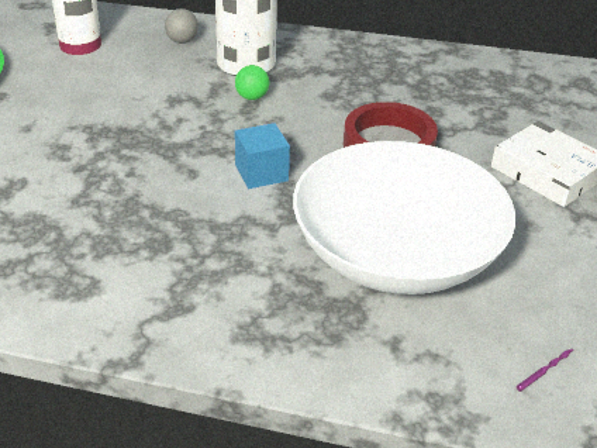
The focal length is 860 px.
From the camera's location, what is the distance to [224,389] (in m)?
0.675

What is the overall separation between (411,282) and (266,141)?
0.241m

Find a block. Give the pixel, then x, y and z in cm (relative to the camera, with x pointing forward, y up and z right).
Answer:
[262,155], at (85.1, 6.7, -3.6)

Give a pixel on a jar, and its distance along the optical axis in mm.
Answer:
(245, 2), 969 mm

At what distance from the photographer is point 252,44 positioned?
3.296ft

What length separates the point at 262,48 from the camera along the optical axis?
1014mm

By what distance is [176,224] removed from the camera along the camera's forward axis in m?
0.825

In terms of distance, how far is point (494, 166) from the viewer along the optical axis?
2.982ft

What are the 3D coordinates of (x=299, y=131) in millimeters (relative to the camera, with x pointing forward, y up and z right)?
(953, 101, 0)

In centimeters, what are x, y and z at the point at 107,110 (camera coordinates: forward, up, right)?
(97.5, 13.0, -21.8)

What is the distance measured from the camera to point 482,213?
80.3cm

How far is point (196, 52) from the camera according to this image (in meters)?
1.082

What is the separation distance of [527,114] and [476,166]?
0.214 metres

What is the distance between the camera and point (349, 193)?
0.835 m
